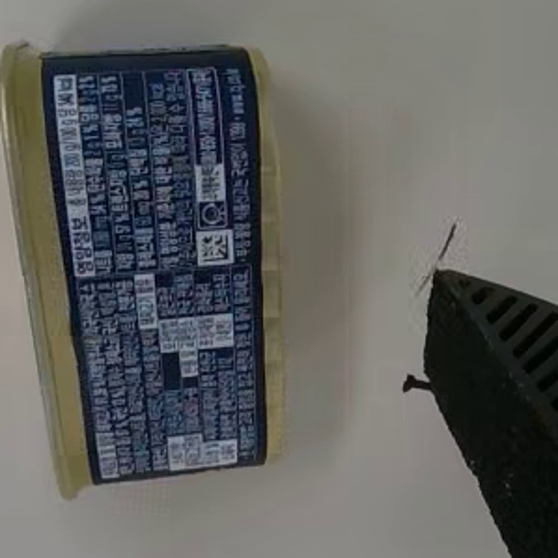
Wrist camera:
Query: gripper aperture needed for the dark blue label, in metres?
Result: Approximately 0.038 m.
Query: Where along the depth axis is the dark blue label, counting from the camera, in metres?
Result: Approximately 0.138 m.
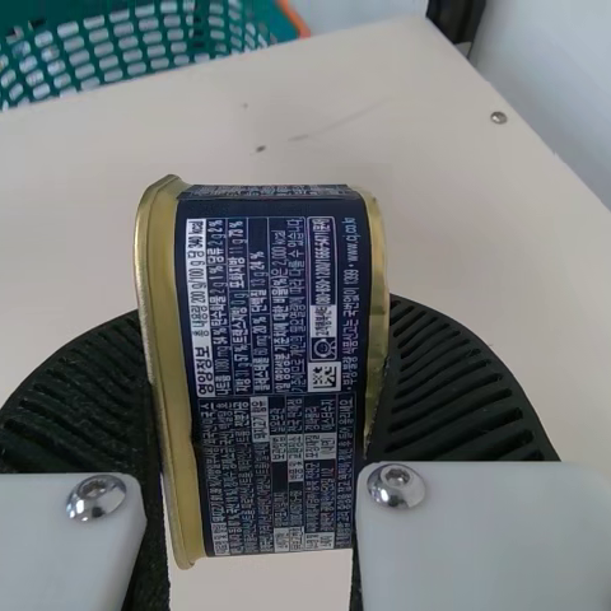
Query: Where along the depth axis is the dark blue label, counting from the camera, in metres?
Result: Approximately 0.090 m.
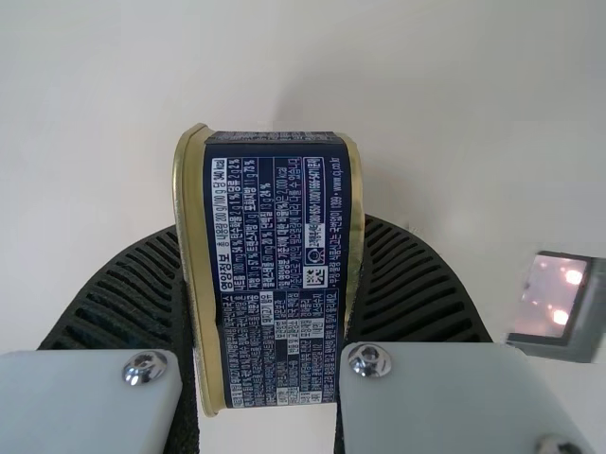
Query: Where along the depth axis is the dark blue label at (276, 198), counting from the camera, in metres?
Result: Approximately 0.089 m.
